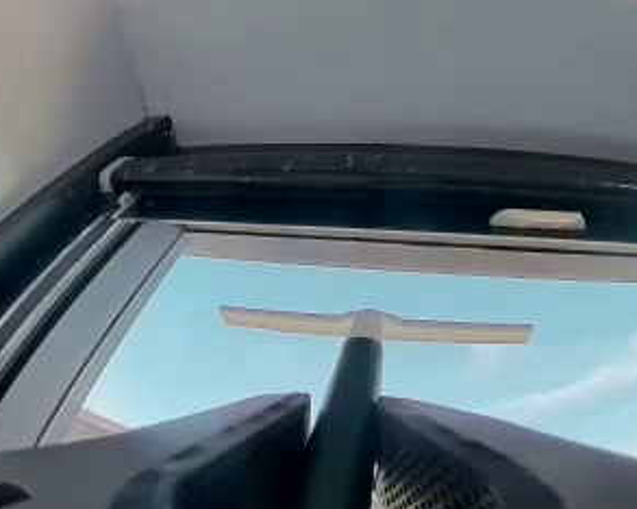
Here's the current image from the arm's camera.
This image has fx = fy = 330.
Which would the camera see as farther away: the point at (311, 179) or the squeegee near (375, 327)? the point at (311, 179)
